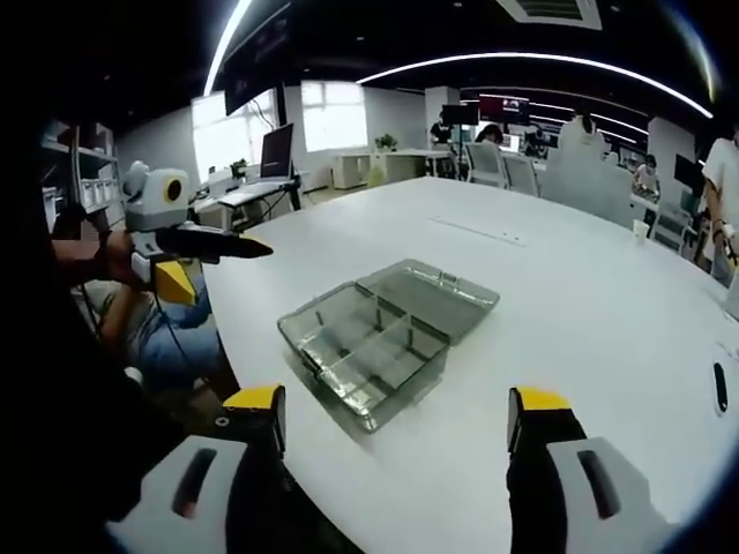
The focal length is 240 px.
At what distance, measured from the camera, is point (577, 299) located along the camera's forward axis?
1.044ft

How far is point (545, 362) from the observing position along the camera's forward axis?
0.233 m

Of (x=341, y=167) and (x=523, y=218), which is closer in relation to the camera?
(x=523, y=218)

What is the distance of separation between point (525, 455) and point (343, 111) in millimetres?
5946

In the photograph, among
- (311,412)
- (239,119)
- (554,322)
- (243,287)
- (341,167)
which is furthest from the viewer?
(341,167)

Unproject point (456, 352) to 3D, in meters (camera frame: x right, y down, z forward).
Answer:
(0.079, 0.082, 0.268)

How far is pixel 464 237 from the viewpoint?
0.543 metres

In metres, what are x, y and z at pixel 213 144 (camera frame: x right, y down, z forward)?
(-3.139, -2.455, 3.013)

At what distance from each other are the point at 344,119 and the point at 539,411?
19.271 ft

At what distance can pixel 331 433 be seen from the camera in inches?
7.55

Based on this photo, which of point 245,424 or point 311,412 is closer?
point 245,424

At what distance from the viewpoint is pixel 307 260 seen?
50.0 centimetres

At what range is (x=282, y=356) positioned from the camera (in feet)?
0.911

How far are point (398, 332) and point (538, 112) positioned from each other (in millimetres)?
6025

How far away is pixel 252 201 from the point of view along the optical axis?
0.745m

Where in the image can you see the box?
(363, 345)

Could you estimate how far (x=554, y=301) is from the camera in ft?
1.057

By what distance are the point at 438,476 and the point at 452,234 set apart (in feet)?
1.647
